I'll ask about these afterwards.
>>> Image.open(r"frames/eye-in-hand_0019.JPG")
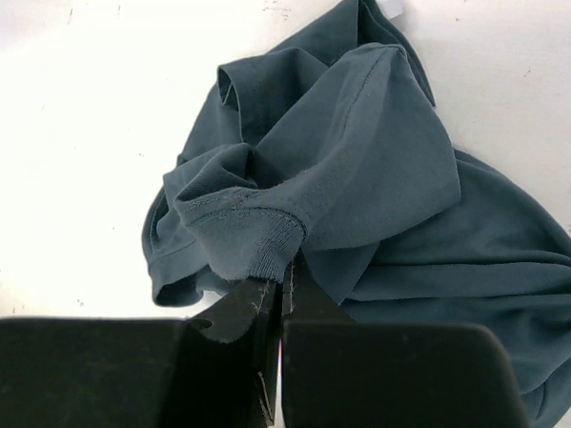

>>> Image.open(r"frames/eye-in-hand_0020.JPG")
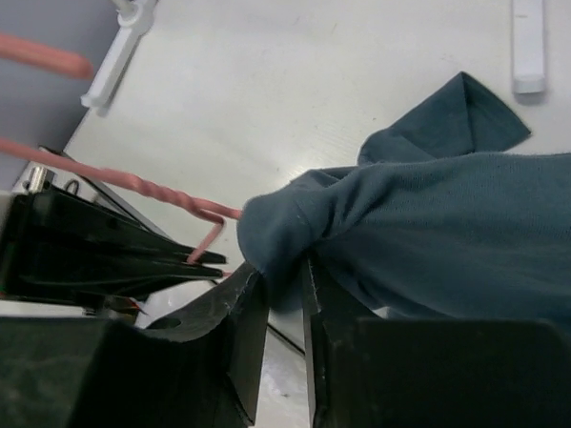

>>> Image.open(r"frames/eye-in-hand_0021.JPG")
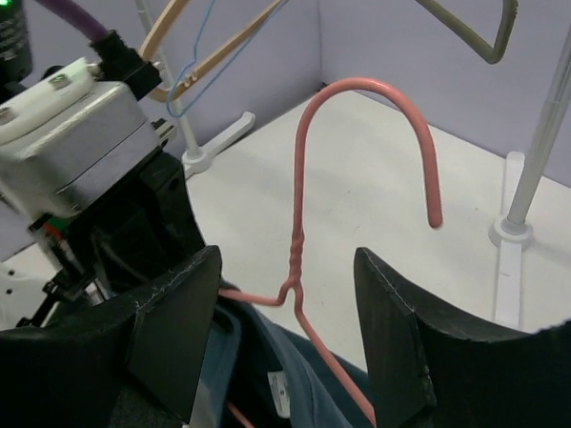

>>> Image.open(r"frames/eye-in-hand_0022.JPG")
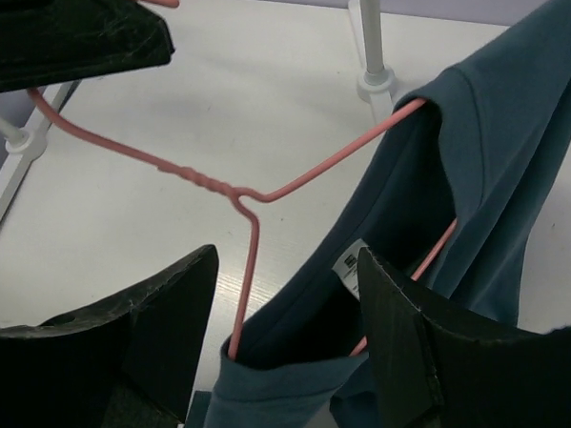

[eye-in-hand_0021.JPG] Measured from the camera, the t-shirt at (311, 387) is 224 millimetres away.
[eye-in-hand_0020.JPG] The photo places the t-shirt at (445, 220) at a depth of 139 millimetres.
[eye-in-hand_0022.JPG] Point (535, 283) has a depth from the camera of 425 millimetres.
